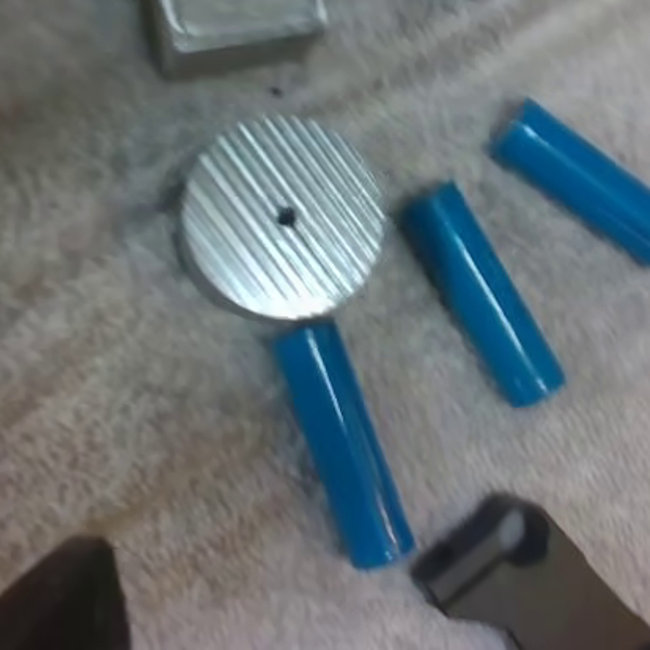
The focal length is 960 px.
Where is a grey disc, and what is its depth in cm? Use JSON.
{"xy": [280, 202], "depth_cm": 23.2}
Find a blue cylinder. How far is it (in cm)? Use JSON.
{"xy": [463, 265], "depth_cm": 25.8}
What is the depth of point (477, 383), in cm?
27.4
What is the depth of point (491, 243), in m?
0.277
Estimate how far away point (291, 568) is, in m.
0.256
